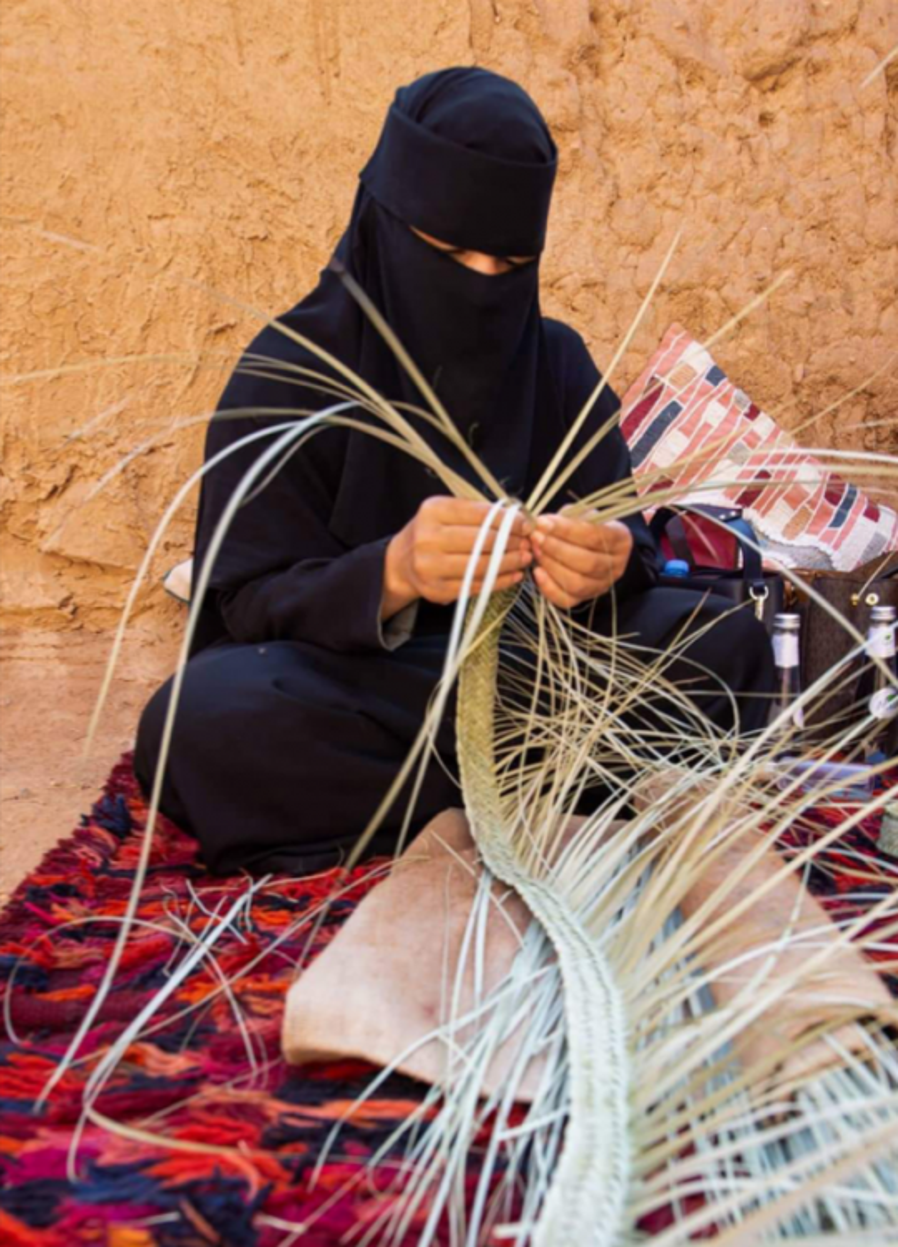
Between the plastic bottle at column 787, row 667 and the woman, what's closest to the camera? The woman.
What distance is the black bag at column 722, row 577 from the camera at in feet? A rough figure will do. About 7 feet.
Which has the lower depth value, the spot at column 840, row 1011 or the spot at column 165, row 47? The spot at column 840, row 1011.
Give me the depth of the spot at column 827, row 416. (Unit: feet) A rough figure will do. About 10 feet.
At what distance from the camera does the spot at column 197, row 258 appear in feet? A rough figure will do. About 8 feet.
